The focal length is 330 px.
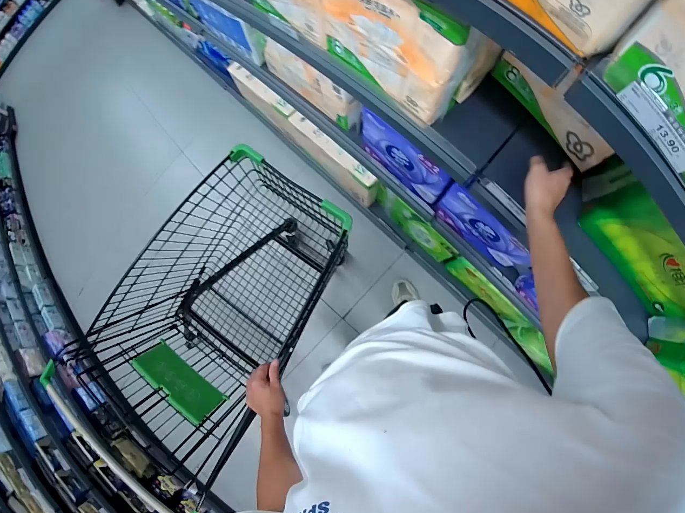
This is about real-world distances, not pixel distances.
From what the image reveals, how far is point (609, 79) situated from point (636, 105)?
0.035 metres

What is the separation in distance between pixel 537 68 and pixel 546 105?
35.7 cm

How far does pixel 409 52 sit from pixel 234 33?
0.842 meters

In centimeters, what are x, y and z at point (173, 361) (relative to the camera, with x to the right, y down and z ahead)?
(-51.8, 31.8, 87.6)

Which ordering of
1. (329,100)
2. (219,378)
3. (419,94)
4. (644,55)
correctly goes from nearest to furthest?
(644,55)
(419,94)
(329,100)
(219,378)

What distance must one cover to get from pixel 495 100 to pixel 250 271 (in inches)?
33.72

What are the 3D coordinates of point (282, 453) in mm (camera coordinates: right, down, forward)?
(-111, 341, 494)

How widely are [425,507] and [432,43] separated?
1.607ft

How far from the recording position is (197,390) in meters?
0.849

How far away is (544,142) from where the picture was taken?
560 millimetres

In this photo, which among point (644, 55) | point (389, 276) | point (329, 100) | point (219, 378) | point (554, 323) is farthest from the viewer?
point (389, 276)

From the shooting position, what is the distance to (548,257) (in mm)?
390

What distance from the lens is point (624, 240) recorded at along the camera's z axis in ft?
1.410

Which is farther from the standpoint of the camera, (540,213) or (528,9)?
(540,213)

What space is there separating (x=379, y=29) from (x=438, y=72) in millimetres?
114

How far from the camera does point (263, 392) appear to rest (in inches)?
23.60

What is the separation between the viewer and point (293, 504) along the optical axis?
10.30 inches

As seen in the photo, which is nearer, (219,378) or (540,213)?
(540,213)

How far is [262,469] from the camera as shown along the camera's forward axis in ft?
1.501

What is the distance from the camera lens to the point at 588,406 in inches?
7.19

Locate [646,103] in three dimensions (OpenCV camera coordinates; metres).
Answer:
(0.253, -0.128, 0.167)

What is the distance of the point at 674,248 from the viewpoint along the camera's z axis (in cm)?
32.7

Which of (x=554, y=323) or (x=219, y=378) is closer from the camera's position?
(x=554, y=323)
